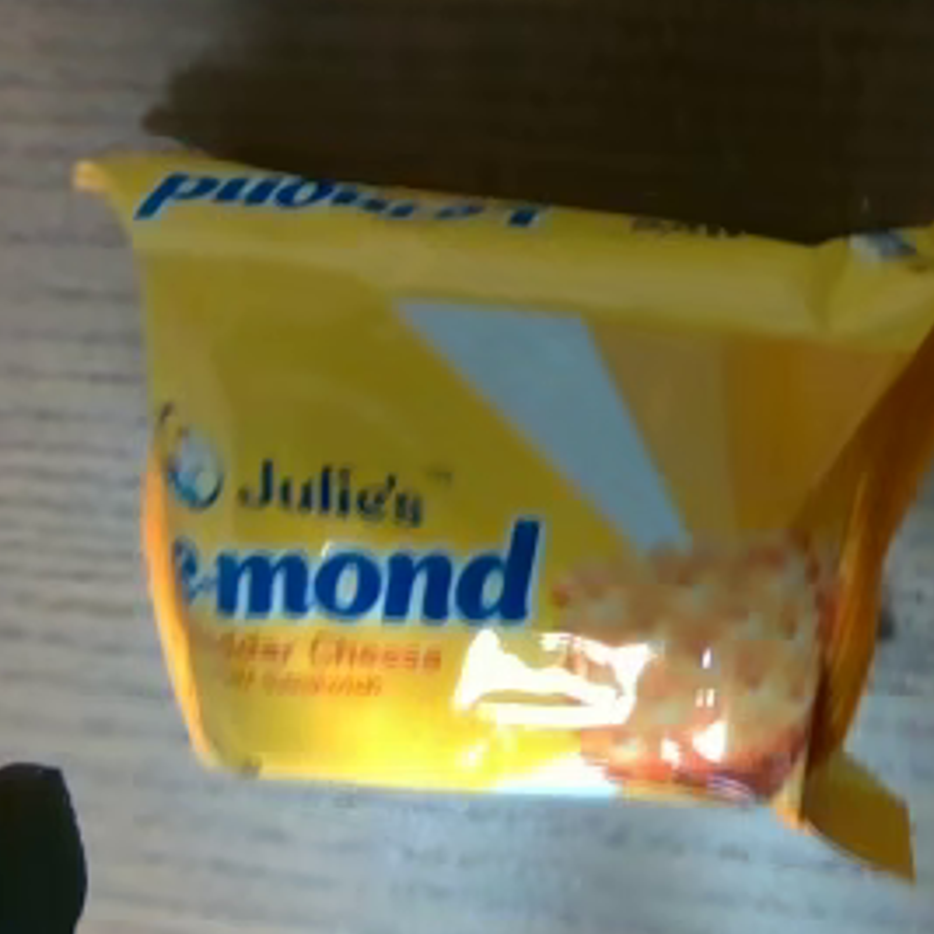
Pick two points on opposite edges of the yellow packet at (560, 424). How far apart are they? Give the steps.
True size ≈ 4.7 cm
Edges: (551, 793), (566, 213)
Apparent size = √((566 - 551)² + (793 - 213)²) = 580 px
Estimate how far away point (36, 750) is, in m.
0.136
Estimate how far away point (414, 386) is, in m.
0.084
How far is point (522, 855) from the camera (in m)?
0.134
